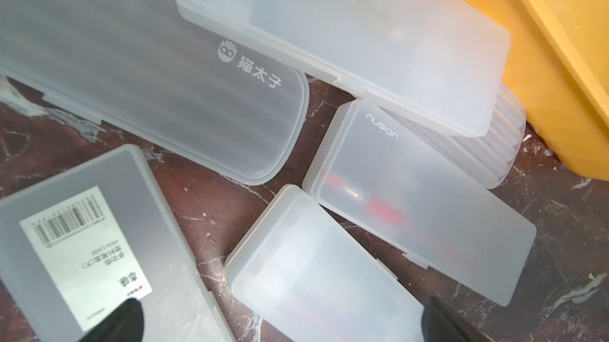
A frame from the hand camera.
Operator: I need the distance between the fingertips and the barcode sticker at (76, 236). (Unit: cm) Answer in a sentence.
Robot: The barcode sticker is located 10 centimetres from the end effector's fingertips.
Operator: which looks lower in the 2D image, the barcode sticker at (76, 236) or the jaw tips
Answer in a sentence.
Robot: In the 2D image, the jaw tips appear lower than the barcode sticker at (76, 236).
